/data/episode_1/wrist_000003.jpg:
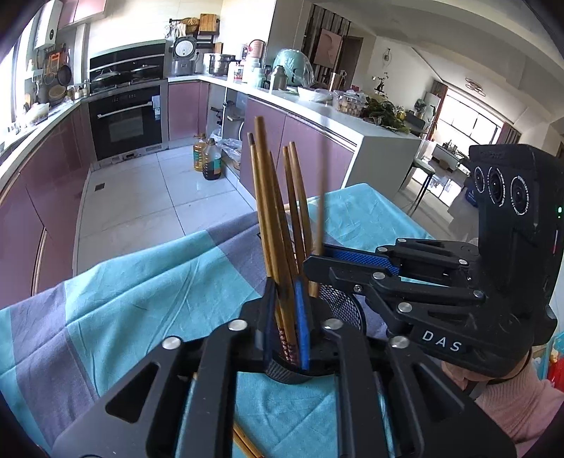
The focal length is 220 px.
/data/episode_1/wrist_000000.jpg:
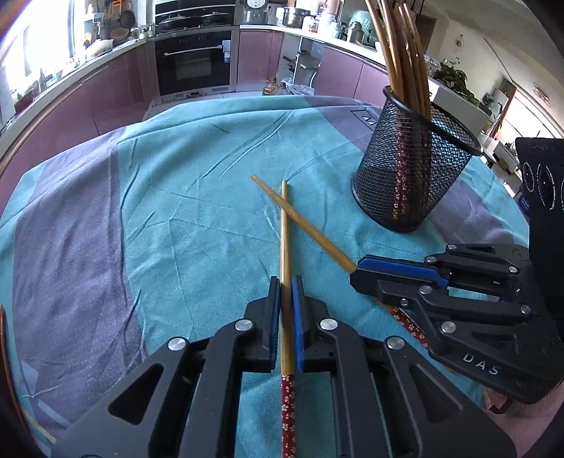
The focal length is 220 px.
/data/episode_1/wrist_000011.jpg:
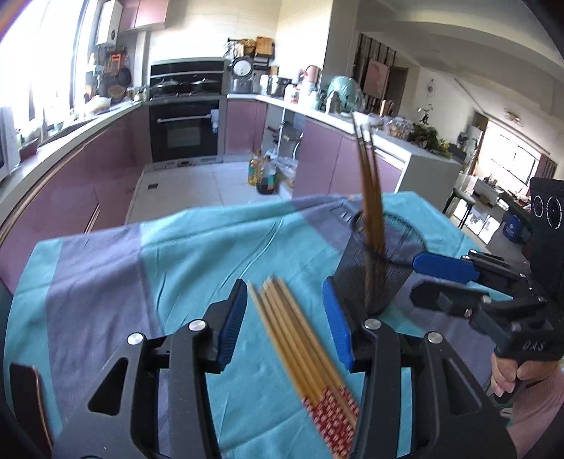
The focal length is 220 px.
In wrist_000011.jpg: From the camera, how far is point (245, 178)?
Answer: around 205.5 centimetres
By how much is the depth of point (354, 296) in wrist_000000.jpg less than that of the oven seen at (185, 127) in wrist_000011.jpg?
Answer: 174.4 centimetres
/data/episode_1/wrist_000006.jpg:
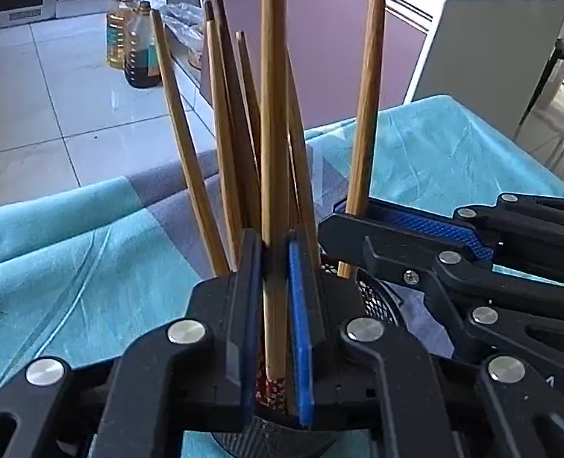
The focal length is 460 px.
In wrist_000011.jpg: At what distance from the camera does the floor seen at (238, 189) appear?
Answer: around 187.5 centimetres
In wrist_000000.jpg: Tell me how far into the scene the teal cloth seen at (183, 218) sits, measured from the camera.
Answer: around 14.7 centimetres
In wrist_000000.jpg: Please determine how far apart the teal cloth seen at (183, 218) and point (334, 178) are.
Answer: around 13.3 centimetres
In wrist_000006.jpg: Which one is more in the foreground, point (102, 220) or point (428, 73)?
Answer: point (102, 220)
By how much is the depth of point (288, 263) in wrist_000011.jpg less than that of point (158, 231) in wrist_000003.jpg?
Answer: 91.9 centimetres
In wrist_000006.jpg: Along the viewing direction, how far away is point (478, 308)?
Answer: around 13.5 centimetres
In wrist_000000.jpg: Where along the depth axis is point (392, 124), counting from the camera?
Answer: around 12.2 centimetres
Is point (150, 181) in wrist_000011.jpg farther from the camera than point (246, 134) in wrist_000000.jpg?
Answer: yes
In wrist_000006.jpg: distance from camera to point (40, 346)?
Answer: around 27.3 centimetres
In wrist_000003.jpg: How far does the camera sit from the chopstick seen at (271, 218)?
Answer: around 13.8 centimetres
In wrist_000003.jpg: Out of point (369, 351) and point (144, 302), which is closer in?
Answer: point (369, 351)
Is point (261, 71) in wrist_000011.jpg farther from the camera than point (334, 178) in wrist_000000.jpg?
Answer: yes
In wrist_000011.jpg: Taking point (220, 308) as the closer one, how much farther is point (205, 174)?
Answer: around 192.8 centimetres
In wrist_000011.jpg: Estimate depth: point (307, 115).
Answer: around 126.9 centimetres
